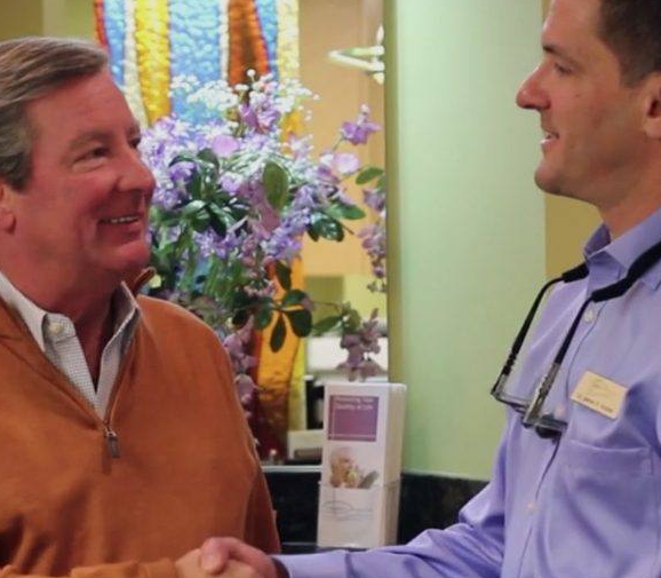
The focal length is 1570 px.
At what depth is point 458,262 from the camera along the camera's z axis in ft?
8.89

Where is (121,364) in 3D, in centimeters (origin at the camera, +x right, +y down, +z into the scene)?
(-24, 9, 180)

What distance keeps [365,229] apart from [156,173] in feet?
1.31

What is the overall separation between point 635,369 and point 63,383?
628 millimetres

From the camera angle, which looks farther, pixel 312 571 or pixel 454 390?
pixel 454 390

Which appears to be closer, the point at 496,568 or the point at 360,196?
the point at 496,568

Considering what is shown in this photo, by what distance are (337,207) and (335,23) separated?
36cm

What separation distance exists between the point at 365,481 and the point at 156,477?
99 centimetres

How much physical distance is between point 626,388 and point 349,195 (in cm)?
144

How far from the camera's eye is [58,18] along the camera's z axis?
3.04 m

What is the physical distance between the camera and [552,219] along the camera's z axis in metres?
2.49

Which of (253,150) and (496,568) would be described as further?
(253,150)

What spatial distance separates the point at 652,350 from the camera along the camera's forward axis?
1496 mm

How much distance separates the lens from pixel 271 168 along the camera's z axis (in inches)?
109

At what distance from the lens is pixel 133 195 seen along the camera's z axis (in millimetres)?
1778

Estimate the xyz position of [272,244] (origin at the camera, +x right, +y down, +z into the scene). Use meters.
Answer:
(-0.10, -0.08, 2.84)

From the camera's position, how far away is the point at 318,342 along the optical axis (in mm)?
2931

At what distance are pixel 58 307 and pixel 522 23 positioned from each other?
42.6 inches

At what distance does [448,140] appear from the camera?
273 centimetres

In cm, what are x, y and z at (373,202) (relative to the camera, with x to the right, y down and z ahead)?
(8, -16, 287)

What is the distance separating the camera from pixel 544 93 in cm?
165
